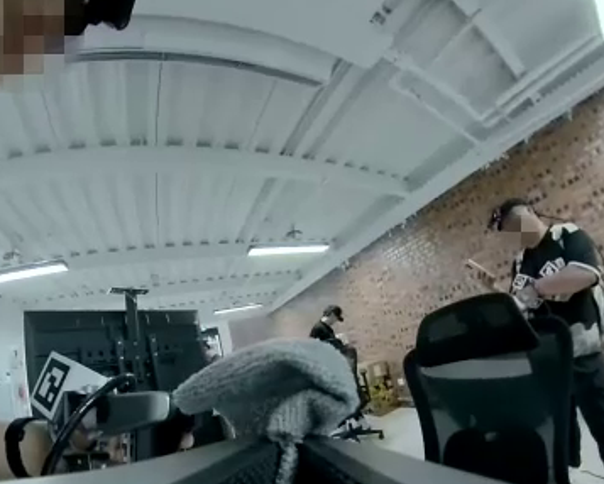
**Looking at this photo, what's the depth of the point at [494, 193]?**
2.274 meters

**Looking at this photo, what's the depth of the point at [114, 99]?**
1.402 meters

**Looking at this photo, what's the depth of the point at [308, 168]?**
2.510 meters

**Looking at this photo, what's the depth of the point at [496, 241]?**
2.227 meters

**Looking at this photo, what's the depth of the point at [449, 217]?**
2.713 meters

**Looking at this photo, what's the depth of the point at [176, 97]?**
1.588 meters

